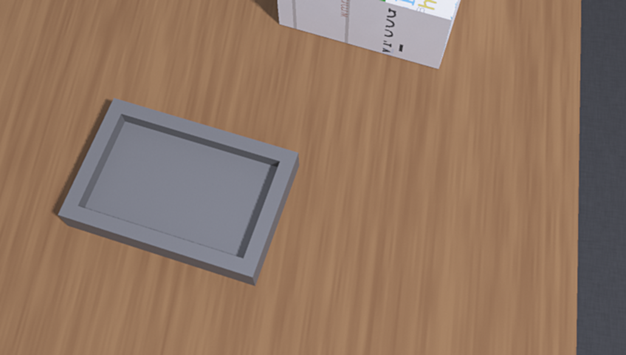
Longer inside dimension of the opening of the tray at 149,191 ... 7.9 cm
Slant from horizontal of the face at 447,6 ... 0 deg
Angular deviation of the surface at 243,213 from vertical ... 90 deg
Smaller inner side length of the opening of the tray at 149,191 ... 4.9 cm
